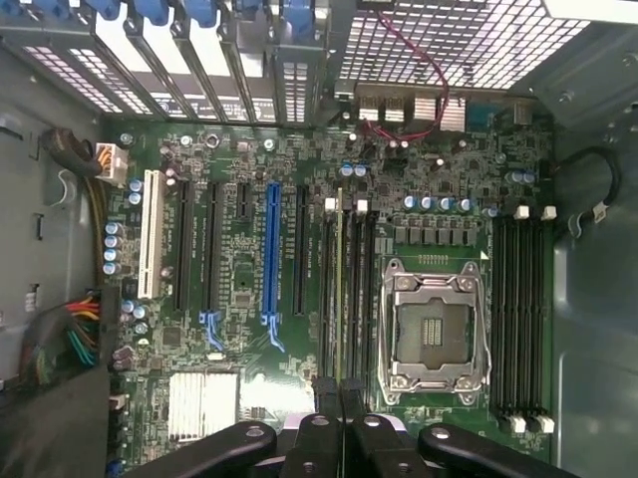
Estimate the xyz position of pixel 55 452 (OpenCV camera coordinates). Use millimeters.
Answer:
(-131, 104, 193)

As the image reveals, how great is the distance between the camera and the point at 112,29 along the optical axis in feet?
0.567

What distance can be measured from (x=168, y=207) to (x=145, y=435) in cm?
15.9

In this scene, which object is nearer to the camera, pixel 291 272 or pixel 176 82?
pixel 176 82

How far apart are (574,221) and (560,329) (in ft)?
0.257

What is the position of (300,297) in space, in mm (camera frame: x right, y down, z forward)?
(-12, 38, 277)

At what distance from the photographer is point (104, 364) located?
0.802ft

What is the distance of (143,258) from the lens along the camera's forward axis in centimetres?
26.0

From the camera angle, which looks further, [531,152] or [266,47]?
[531,152]

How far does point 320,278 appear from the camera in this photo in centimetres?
28.0

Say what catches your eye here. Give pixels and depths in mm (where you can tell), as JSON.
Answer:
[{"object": "open processor socket", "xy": [437, 334], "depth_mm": 281}, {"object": "ram", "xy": [339, 290]}]

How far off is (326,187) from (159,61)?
0.133 metres

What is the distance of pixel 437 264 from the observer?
0.285m

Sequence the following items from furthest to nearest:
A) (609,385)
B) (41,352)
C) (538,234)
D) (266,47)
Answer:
(538,234)
(609,385)
(41,352)
(266,47)

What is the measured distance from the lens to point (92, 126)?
0.263 m

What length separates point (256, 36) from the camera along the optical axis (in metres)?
0.176

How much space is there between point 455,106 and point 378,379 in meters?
0.196

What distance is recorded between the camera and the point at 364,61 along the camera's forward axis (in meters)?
0.227
